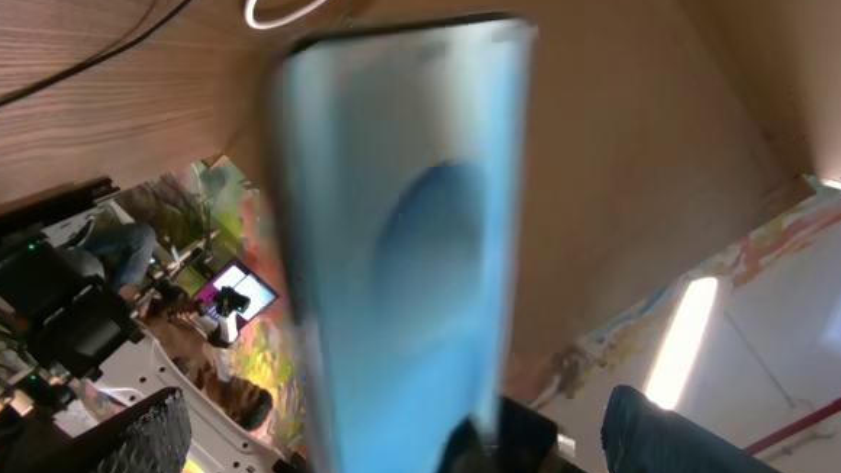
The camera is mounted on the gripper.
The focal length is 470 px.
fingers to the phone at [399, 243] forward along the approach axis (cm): 2
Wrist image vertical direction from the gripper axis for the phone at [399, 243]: up
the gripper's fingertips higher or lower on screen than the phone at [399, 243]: lower
